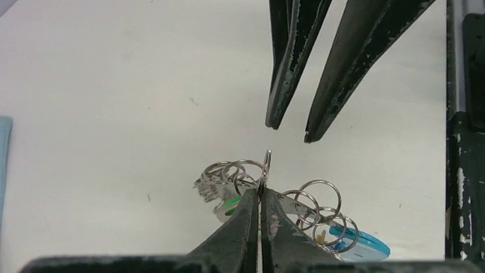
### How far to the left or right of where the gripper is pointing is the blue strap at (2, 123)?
Left by 33.0 centimeters.

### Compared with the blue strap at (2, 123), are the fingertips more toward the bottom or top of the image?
Bottom.

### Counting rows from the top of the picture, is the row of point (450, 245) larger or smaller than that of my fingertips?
Larger.

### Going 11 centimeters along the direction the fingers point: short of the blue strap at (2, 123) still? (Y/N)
Y.

